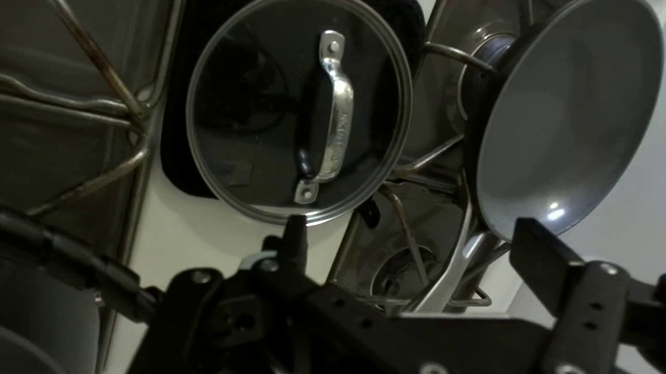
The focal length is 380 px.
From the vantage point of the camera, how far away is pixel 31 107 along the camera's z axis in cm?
21.2

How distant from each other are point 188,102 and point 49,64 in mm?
73

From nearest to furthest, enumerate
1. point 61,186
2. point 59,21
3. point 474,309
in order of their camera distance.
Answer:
1. point 59,21
2. point 61,186
3. point 474,309

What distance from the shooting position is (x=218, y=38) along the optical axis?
230 mm

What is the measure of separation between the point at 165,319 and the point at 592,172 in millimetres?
402

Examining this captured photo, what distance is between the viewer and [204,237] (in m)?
0.293

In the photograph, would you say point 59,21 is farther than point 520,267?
Yes

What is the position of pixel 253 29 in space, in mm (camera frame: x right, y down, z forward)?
(-51, -98, 236)

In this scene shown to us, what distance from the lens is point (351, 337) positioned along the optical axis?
0.260ft

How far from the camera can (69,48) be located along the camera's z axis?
21.3 centimetres

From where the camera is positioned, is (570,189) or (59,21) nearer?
(59,21)

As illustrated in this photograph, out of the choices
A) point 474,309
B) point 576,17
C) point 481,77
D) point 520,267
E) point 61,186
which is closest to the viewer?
point 520,267

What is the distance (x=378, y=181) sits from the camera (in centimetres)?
31.0

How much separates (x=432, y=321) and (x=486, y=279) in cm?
42.2

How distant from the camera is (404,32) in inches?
11.26

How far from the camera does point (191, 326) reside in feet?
0.288

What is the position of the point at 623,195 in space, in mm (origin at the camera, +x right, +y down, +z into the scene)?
(340, 8, 453)

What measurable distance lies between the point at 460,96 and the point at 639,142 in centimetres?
17.0

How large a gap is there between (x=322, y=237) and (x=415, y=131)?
13.3 centimetres

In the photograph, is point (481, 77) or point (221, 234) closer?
point (221, 234)

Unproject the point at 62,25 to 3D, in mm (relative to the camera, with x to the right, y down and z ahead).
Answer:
(-148, -89, 207)

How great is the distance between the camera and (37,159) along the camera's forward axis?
0.236m

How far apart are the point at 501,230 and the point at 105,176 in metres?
0.290
